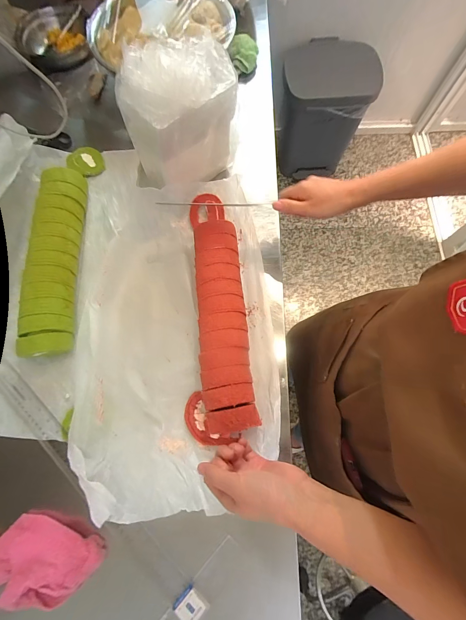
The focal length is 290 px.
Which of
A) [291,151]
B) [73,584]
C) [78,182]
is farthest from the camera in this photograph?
[291,151]

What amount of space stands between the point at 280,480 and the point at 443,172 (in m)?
0.415

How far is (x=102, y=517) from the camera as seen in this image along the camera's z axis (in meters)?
0.377

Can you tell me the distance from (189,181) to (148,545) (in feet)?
2.016

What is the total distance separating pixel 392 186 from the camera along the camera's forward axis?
390 millimetres

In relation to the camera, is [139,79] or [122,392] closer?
[139,79]

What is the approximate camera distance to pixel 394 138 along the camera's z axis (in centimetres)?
166.6

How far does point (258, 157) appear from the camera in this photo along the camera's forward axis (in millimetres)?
1006

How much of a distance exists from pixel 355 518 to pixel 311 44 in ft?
5.281

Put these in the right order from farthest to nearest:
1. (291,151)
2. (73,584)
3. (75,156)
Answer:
(291,151) > (75,156) > (73,584)

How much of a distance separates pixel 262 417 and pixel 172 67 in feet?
1.730

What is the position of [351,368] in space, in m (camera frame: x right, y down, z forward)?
(0.154, 0.076, 0.375)

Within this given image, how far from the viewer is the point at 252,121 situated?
3.111ft

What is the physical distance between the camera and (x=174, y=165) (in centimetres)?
50.5

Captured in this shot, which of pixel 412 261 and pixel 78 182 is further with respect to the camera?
pixel 412 261

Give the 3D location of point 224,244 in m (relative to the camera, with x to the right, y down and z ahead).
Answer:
(-0.014, -0.114, 0.496)

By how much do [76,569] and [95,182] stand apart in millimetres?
697

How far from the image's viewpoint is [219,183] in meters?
0.576

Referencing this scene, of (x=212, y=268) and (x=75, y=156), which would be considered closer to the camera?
(x=212, y=268)

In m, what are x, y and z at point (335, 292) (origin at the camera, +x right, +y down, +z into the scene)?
(0.501, -0.087, 1.403)

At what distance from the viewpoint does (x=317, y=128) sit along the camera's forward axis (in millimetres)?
1275

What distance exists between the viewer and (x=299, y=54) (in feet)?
3.866

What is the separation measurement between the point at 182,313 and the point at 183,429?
0.661ft
